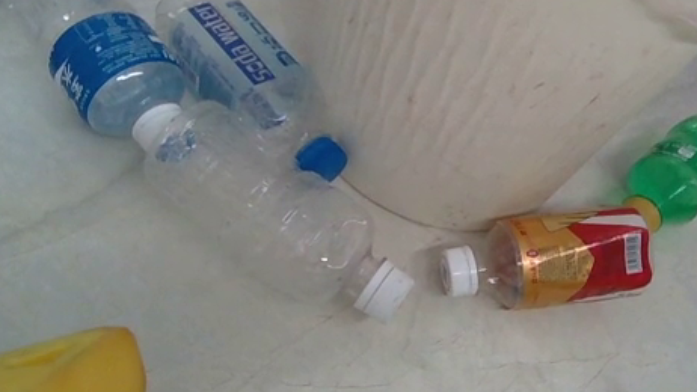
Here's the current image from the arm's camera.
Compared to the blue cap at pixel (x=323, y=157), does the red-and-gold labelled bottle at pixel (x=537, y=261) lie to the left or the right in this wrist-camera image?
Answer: right
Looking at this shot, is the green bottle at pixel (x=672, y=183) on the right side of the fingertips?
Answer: yes
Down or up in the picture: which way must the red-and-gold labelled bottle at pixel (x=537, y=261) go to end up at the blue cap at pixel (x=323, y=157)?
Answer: up
